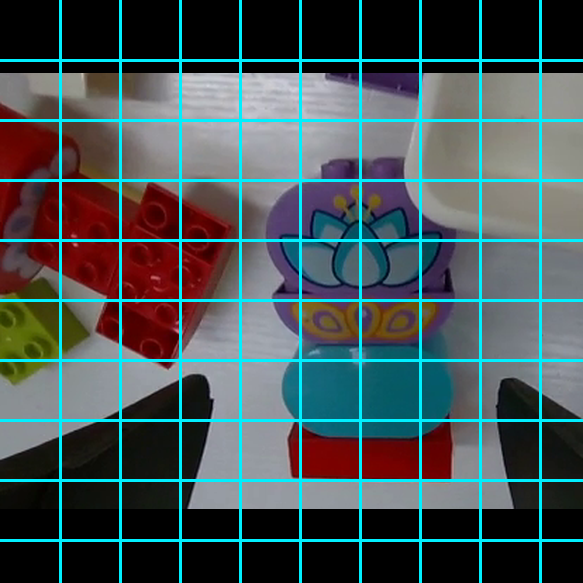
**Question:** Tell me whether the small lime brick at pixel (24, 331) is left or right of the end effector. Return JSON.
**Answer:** {"result": "left"}

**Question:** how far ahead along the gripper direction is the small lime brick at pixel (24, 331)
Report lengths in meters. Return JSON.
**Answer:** {"result_m": 0.056}

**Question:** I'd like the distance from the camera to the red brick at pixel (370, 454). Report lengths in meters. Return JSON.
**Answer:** {"result_m": 0.212}

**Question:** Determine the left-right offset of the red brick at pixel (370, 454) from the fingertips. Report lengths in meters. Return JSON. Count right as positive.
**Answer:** {"right_m": 0.005}

